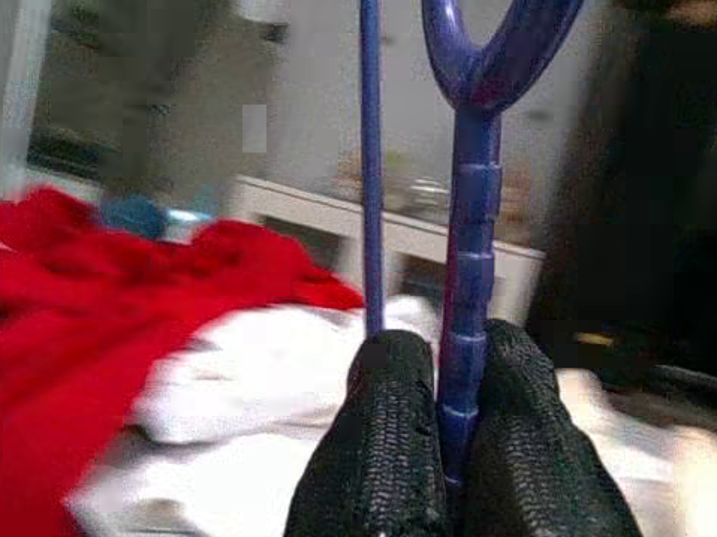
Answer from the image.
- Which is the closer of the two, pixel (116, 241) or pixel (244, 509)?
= pixel (244, 509)
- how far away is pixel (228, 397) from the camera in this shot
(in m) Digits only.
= 0.395
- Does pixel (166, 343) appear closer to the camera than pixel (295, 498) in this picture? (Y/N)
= N
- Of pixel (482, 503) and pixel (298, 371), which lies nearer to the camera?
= pixel (482, 503)
